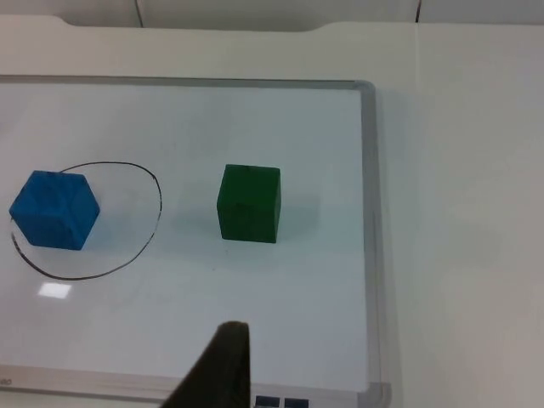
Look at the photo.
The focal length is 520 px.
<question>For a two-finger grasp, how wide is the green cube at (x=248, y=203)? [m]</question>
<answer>Approximately 0.054 m</answer>
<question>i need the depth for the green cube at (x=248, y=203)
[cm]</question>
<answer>Approximately 43.2 cm</answer>
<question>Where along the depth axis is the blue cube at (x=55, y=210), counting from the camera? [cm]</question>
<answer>Approximately 43.9 cm</answer>
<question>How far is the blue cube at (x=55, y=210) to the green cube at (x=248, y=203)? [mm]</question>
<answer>Approximately 162 mm</answer>
